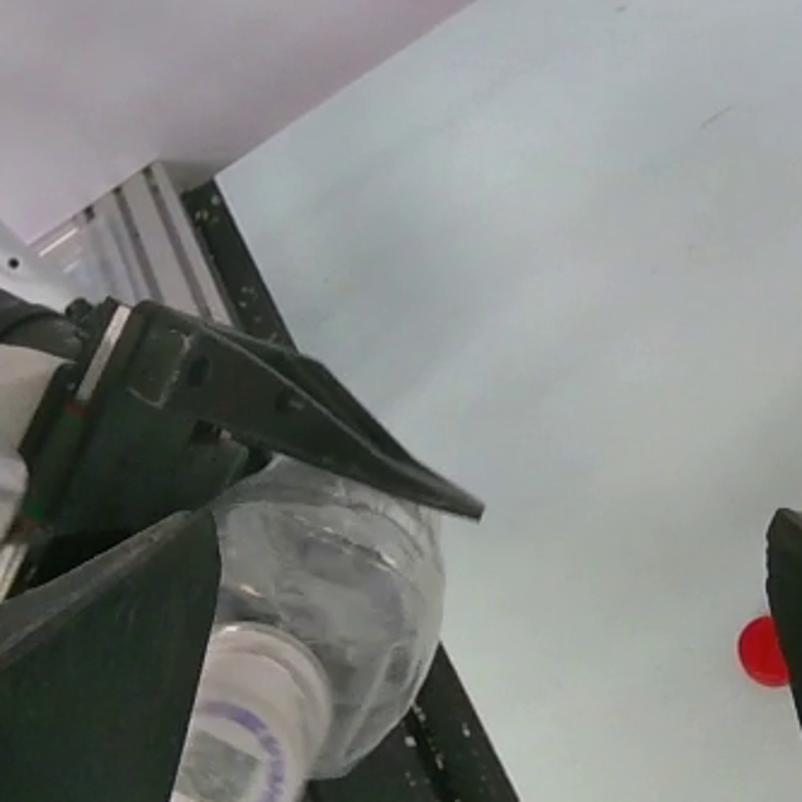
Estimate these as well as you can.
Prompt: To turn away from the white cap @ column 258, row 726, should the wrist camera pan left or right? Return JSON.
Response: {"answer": "right"}

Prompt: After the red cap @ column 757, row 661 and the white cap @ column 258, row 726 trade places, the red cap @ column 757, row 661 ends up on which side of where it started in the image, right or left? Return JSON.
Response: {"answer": "left"}

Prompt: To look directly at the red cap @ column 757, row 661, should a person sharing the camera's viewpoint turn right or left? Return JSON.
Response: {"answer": "right"}

